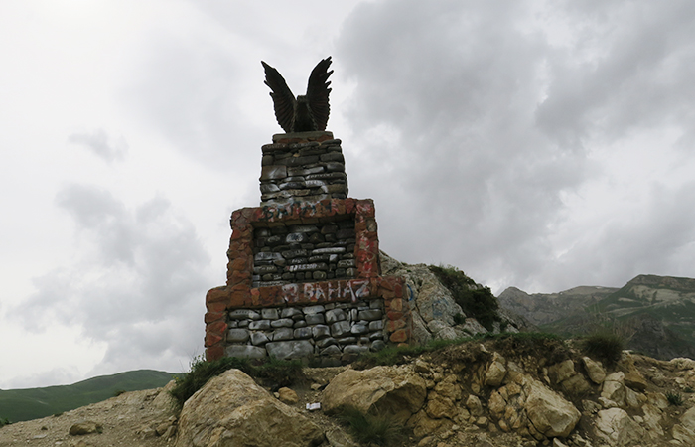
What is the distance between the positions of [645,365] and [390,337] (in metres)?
3.80

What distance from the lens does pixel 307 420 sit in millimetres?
4695

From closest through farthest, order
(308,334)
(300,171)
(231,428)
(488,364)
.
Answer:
(231,428)
(488,364)
(308,334)
(300,171)

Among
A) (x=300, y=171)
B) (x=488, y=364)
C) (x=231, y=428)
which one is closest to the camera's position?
(x=231, y=428)

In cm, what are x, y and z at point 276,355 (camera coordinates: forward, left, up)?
(698, 118, -218)

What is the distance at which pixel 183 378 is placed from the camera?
601cm

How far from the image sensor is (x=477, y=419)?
4988 mm

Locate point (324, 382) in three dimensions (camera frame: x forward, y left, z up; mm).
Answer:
(5980, 331, -2260)

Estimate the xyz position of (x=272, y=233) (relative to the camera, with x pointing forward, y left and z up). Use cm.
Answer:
(821, 146, -20)

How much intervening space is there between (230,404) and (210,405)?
246 millimetres

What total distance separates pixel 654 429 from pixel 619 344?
1.07 m

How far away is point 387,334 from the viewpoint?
691 centimetres

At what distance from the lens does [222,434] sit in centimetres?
416

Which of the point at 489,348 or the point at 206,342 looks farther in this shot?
the point at 206,342

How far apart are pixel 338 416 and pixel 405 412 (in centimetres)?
82

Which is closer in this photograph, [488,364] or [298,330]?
[488,364]

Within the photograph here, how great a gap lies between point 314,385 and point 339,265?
241 cm

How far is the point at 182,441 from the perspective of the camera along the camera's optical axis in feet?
14.8

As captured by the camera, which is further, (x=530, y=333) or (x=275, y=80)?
(x=275, y=80)

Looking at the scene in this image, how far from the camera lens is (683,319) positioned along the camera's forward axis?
90.3ft

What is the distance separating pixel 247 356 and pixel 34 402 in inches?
205

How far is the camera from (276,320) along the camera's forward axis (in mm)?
7215

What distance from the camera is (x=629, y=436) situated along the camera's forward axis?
4754mm
